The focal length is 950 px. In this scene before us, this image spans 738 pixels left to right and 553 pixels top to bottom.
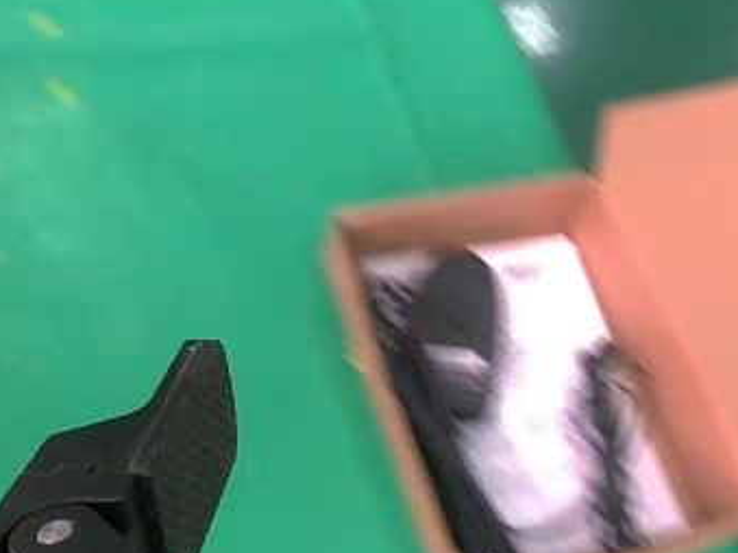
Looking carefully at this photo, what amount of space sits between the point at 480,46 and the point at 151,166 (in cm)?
27.9

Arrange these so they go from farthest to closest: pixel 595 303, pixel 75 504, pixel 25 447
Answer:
pixel 595 303 → pixel 25 447 → pixel 75 504

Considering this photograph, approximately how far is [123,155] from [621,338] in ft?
1.11

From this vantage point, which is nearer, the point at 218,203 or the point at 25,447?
the point at 25,447

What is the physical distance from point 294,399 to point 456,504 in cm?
11.0

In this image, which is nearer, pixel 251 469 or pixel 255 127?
pixel 251 469

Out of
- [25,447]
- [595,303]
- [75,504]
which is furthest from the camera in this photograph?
[595,303]

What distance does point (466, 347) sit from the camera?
58.1cm

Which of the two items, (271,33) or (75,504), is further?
(271,33)

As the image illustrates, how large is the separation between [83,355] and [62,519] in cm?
45.7

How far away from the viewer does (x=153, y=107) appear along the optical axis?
0.65 meters

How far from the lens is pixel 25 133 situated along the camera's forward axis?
0.62 m

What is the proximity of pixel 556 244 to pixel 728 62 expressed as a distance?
29.0cm

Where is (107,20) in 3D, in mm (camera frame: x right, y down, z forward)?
(-178, -176, 684)

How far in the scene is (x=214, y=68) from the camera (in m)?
0.68

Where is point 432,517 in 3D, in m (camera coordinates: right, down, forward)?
(0.035, 0.131, 0.513)

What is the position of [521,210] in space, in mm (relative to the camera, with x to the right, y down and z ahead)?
(101, -43, 617)

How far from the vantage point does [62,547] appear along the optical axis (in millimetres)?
100

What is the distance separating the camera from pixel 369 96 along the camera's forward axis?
693 mm

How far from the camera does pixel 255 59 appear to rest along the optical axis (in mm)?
691

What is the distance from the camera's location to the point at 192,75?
26.48 inches

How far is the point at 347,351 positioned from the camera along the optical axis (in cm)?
57.8
